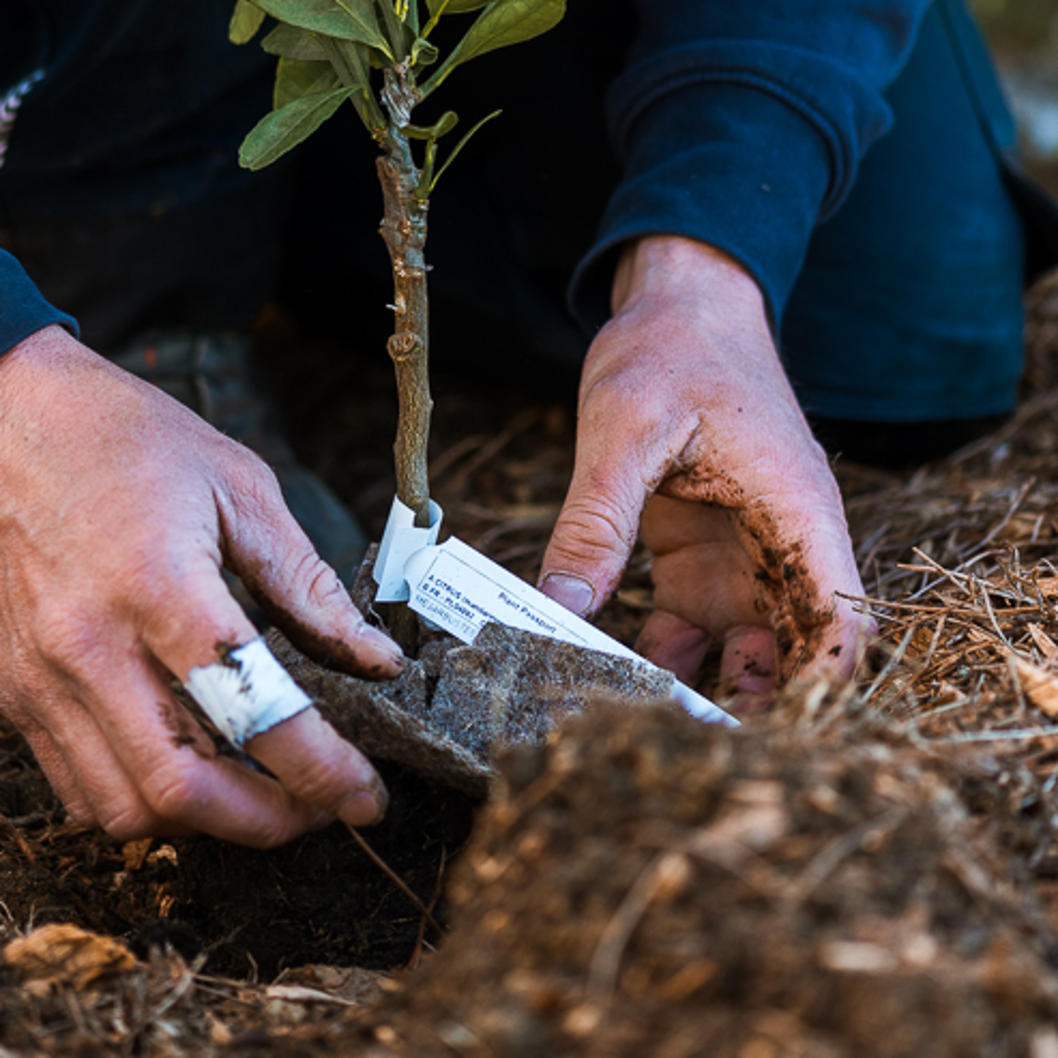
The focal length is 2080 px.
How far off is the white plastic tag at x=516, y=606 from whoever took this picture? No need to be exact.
Close to 63 centimeters.
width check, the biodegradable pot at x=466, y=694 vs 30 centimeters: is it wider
no
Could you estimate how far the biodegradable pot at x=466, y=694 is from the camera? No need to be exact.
62 centimeters from the camera.
